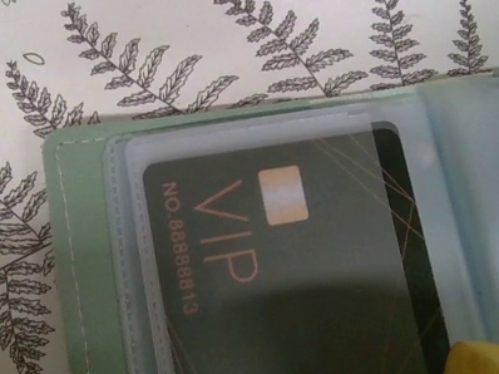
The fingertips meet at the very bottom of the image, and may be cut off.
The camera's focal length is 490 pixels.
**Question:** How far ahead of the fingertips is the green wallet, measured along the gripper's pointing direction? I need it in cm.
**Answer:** Roughly 0.9 centimeters ahead of the tips.

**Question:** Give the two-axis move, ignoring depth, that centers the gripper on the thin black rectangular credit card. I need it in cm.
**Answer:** Go 2.0 centimeters to the right and 0.7 centimeters up.

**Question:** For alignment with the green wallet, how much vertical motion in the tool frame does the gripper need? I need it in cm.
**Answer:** Should be 1.7 centimeters up.

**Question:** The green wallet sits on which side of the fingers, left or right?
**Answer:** Right, judging by the image.

